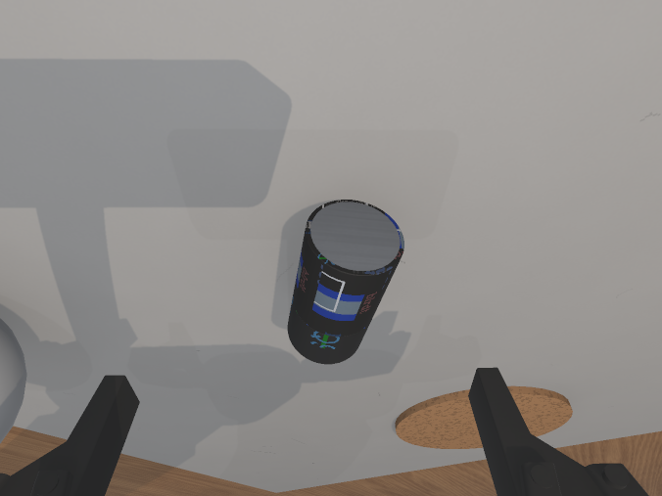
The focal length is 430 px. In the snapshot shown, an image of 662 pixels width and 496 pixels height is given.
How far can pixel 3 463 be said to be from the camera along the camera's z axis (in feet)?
1.05

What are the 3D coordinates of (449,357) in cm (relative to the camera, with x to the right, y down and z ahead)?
(5.4, 5.0, 19.8)

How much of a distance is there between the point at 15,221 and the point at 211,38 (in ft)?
0.27

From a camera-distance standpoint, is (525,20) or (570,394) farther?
(570,394)

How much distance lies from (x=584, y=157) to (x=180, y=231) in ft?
0.37

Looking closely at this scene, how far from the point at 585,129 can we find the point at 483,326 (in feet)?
0.31

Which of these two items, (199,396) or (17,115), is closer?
(17,115)

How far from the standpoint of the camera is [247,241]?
0.13 metres

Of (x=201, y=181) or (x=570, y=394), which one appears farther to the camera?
(x=570, y=394)

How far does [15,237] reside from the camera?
12.7 centimetres

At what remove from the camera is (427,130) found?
10.3cm

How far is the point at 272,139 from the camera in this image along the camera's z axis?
0.340ft

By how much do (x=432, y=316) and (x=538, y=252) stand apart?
0.155 feet

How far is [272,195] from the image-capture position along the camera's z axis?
0.12 meters

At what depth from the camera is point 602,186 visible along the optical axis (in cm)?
11.9

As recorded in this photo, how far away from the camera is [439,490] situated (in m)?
0.44

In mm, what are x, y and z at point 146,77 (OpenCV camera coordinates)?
(-39, -36, 91)
